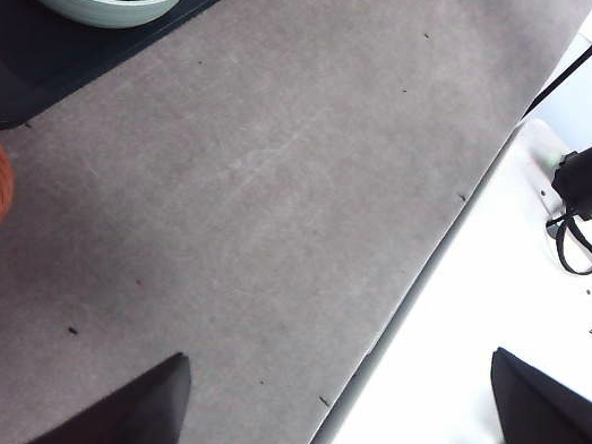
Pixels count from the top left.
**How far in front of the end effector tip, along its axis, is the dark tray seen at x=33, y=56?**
The remaining forward travel before the fingers are even with the dark tray is 22.2 centimeters.

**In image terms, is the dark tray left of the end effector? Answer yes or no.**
Yes.

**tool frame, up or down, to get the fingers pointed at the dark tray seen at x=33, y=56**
In the tool frame, the vertical direction toward the dark tray seen at x=33, y=56 is up.

